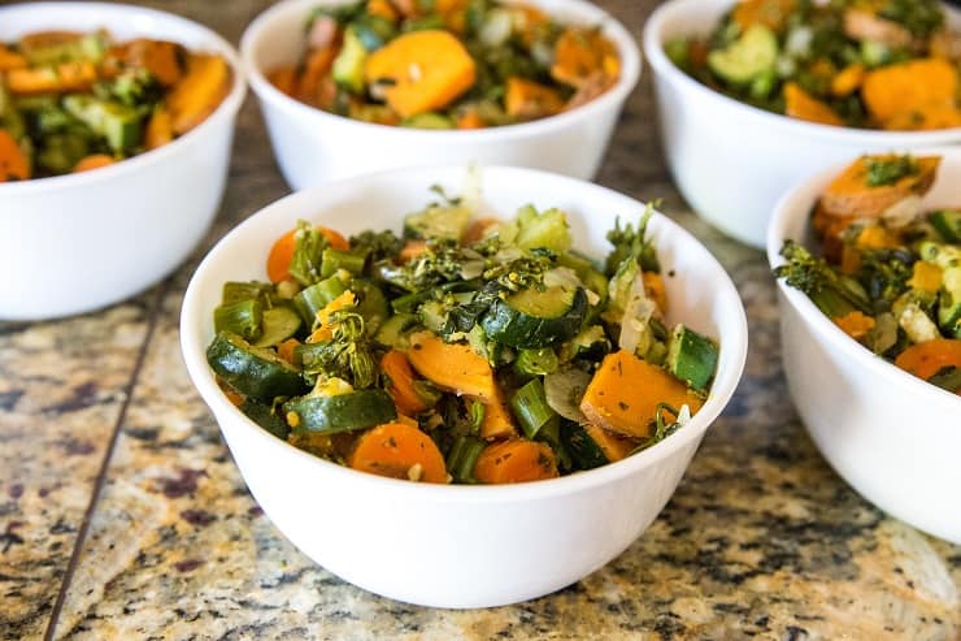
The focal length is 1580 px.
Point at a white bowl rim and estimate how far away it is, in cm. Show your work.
Location: (473, 493)
Endpoints: (181, 349), (734, 392)
Size in pixels = √((734 - 181)² + (392 - 349)²) = 555 px
True size ≈ 13.1 cm
Depth = focal length · true size / size in pixels = 1580 · 13.1 / 555 = 37.3 cm
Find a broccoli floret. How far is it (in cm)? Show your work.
Location: (821, 282)
Endpoints: (781, 254), (870, 313)
Size in pixels = √((870 - 781)² + (313 - 254)²) = 107 px
True size ≈ 2.9 cm
Depth = focal length · true size / size in pixels = 1580 · 2.9 / 107 = 42.8 cm
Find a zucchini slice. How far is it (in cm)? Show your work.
Location: (340, 411)
Endpoints: (285, 414), (394, 407)
Size in pixels = √((394 - 285)² + (414 - 407)²) = 109 px
True size ≈ 2.6 cm
Depth = focal length · true size / size in pixels = 1580 · 2.6 / 109 = 37.7 cm
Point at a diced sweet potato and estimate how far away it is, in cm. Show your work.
Location: (631, 394)
Endpoints: (581, 401), (695, 394)
Size in pixels = √((695 - 581)² + (401 - 394)²) = 114 px
True size ≈ 2.9 cm
Depth = focal length · true size / size in pixels = 1580 · 2.9 / 114 = 40.2 cm
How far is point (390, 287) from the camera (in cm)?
43.3
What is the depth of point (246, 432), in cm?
37.1
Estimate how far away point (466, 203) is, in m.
0.469
